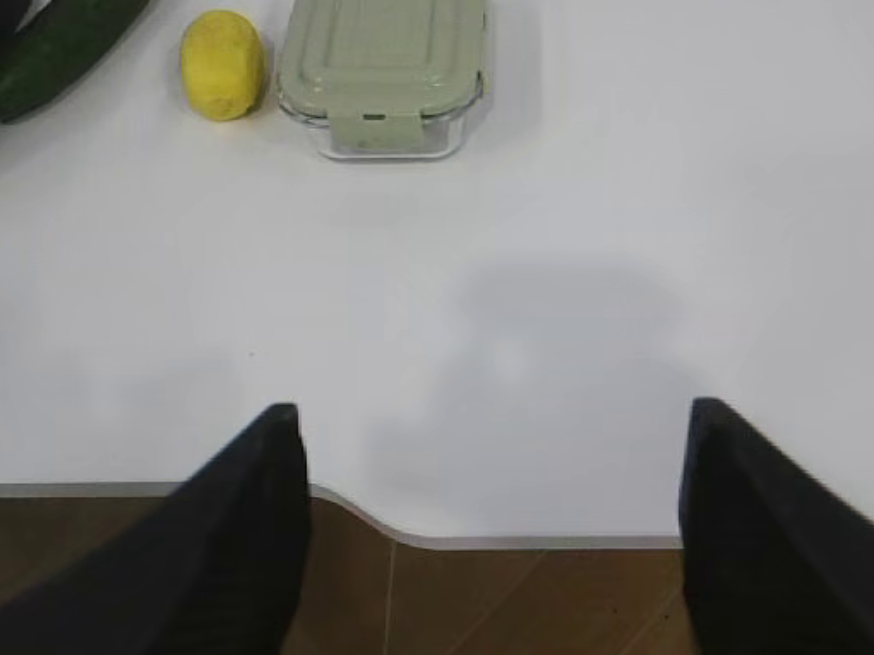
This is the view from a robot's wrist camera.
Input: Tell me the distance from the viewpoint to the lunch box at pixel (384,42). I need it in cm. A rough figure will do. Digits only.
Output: 43
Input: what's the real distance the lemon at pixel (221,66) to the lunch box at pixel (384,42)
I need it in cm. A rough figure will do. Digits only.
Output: 10
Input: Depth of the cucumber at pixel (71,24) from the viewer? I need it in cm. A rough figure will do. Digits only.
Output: 50
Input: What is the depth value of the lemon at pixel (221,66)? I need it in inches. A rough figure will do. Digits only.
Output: 18
